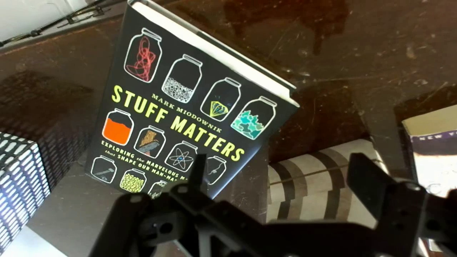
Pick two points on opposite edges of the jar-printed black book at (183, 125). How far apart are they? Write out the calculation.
Physical size ≈ 14.5 cm
Edges: (107, 80), (246, 162)
Apparent size = √((246 − 107)² + (162 − 80)²) = 161 px
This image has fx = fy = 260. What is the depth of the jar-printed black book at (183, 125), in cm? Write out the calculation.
Distance from the camera = focal length × physical size ÷ apparent size = 260 × 14.5 ÷ 161 = 23.4 cm
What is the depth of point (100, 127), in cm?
25.8
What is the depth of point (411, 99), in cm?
22.5
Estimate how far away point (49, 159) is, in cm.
35.1
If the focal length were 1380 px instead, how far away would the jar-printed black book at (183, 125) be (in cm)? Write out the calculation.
Distance from the camera = focal length × physical size ÷ apparent size = 1380 × 14.5 ÷ 161 = 124.3 cm
